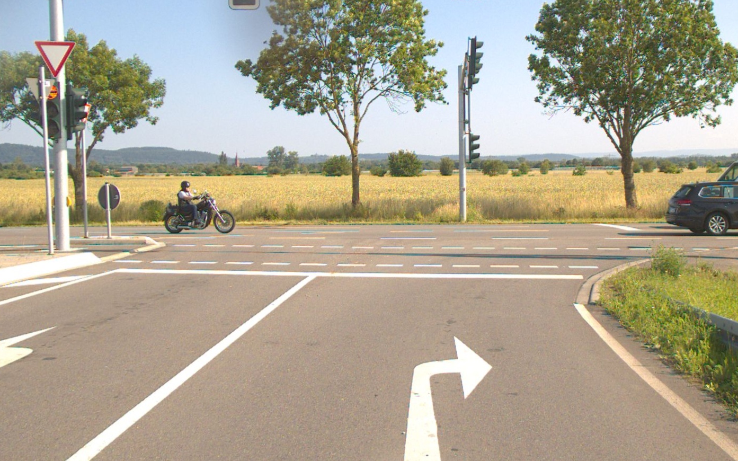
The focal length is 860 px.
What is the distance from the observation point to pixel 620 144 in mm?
43697

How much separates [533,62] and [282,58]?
12992mm

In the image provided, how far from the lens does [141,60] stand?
4705 cm

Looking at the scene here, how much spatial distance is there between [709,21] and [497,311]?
3561 centimetres

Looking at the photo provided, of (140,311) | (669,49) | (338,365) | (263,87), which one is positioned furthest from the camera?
(263,87)

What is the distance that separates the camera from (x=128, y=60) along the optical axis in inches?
1841

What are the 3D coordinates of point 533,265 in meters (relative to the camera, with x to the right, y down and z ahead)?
(2.95, 0.60, 15.21)

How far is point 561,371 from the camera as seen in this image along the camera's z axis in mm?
6969

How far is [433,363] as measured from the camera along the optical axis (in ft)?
23.9

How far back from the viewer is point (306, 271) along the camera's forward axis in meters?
14.4

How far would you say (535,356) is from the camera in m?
7.62

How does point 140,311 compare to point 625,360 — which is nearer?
point 625,360

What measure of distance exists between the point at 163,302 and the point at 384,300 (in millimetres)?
2764

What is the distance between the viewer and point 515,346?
805cm

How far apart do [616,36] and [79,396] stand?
3797cm

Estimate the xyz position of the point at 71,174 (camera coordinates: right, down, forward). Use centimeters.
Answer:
(-1546, -281, 4562)

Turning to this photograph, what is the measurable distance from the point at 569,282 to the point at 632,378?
605cm

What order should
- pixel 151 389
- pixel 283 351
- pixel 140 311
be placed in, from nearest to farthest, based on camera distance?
pixel 151 389 → pixel 283 351 → pixel 140 311

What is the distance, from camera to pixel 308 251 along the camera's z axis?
18255 millimetres

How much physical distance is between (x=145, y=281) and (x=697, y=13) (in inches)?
1369

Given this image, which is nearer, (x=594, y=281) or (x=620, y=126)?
(x=594, y=281)

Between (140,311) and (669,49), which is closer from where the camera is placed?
(140,311)

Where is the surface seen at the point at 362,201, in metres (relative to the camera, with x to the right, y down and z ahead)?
(-0.41, -1.62, 50.52)
